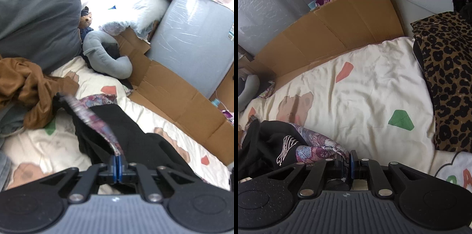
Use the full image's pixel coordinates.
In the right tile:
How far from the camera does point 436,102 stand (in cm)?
22.1

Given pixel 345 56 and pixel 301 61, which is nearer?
pixel 345 56

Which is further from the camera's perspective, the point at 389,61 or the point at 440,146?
the point at 389,61

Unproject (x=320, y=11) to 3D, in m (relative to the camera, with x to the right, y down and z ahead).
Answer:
(-0.098, -0.324, 0.306)

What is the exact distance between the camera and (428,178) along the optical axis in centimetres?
6.3

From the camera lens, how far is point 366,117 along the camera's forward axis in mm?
301

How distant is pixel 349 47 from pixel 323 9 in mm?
185

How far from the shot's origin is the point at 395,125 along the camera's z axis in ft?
0.872

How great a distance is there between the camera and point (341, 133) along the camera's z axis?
0.315 meters

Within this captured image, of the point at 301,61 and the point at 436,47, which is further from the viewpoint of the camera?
the point at 301,61

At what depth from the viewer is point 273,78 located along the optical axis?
72.8 centimetres

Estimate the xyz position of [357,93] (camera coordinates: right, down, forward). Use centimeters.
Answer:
(0.7, -6.1, 34.3)

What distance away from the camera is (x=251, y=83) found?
583 millimetres

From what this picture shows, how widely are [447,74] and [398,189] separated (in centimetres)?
22.0

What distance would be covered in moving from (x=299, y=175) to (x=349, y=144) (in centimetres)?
22.6

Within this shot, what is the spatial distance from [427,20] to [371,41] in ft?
0.699

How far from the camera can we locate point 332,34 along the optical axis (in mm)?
407
